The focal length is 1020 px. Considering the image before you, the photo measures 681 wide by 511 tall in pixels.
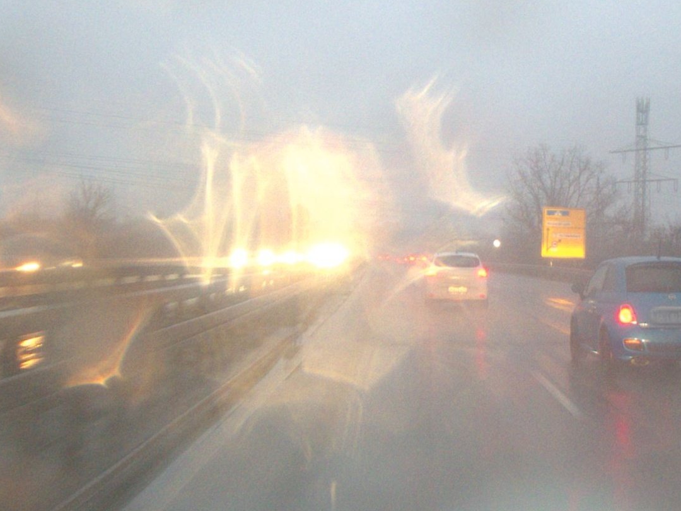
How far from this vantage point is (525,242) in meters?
70.3

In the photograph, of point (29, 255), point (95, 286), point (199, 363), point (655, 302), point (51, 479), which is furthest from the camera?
point (29, 255)

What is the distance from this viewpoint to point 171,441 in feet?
26.5

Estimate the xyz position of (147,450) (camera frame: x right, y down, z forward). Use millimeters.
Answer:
(-1416, 1375, 7711)

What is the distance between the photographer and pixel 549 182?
229ft

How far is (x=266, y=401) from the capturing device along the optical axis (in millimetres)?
10254

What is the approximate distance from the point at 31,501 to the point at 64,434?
6.47 ft

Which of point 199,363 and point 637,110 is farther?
point 637,110

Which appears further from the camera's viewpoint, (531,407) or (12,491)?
(531,407)

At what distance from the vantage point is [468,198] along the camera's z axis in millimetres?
70840

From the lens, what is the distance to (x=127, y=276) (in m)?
15.1

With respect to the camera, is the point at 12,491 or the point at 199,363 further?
the point at 199,363

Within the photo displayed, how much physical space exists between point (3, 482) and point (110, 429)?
6.11 ft

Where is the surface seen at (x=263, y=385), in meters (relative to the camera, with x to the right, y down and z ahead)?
(-0.85, 1.37, 11.47)

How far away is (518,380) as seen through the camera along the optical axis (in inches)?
2754

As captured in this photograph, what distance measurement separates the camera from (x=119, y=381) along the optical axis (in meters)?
10.1

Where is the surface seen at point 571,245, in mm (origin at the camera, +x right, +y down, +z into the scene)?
(16059, -628, 69771)

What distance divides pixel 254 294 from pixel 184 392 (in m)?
9.10

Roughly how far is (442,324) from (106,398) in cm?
1698

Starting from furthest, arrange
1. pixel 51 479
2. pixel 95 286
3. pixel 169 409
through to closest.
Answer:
pixel 95 286, pixel 169 409, pixel 51 479

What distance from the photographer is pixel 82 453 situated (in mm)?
7330

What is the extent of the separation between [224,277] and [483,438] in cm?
1585

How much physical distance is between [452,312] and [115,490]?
19.9 meters
